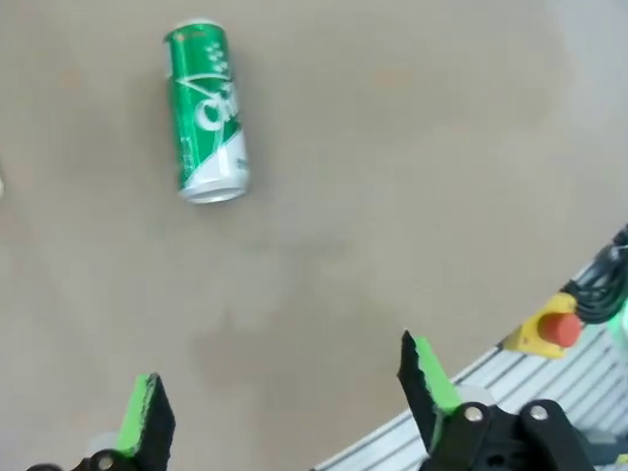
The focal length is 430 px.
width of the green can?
4.8cm
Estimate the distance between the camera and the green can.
28.8cm
